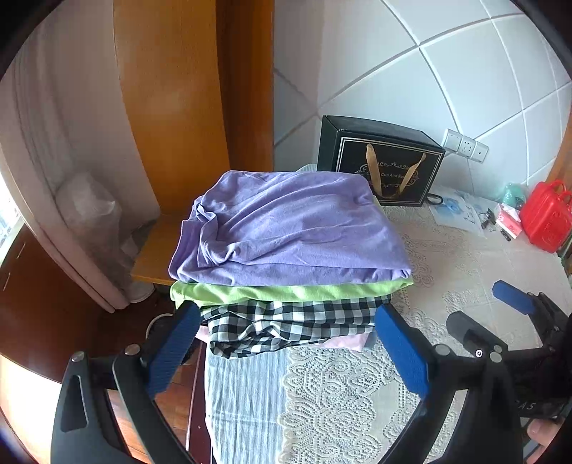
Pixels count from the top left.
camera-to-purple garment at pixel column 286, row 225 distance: 9.4 inches
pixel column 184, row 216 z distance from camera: 29.0 inches
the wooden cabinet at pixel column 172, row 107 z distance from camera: 17.2 inches
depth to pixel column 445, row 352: 2.4 inches
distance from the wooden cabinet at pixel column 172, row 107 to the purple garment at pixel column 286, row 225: 19.1 inches
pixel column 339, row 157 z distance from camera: 15.7 inches
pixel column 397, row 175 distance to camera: 16.8 inches
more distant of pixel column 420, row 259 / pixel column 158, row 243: pixel column 158, row 243
